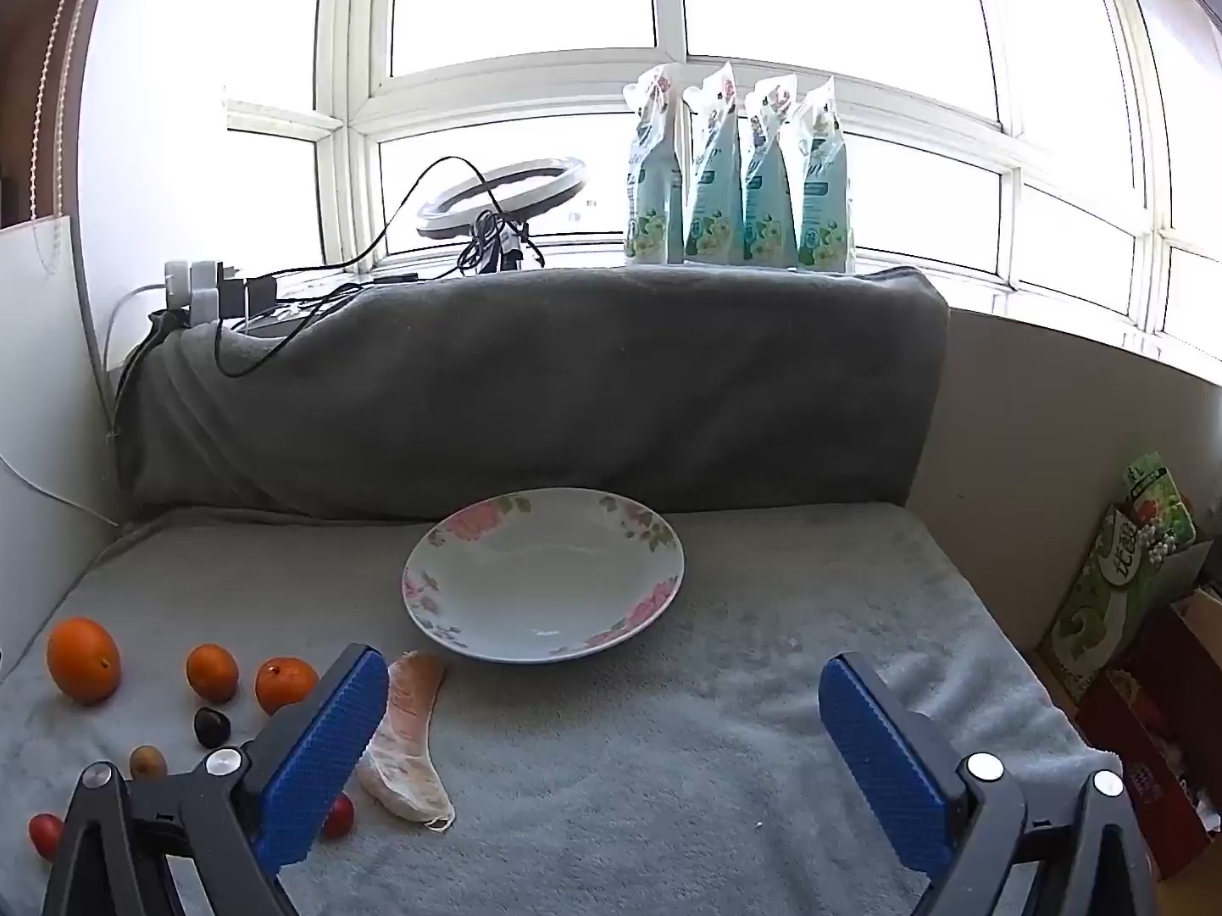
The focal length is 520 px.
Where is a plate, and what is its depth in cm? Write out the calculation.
Location: (533, 575)
Edge pixels: (404, 595), (683, 555)
Size in pixels = sqrt((683 - 404)**2 + (595 - 555)**2) = 282 px
Real size ~ 17.5 cm
Distance from the camera = focal length * real size / size in pixels = 520 * 17.5 / 282 = 32.3 cm
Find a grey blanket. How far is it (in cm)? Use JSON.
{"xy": [674, 388], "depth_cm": 37.3}
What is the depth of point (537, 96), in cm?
81.6
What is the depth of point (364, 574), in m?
0.366
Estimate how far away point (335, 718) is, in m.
0.082
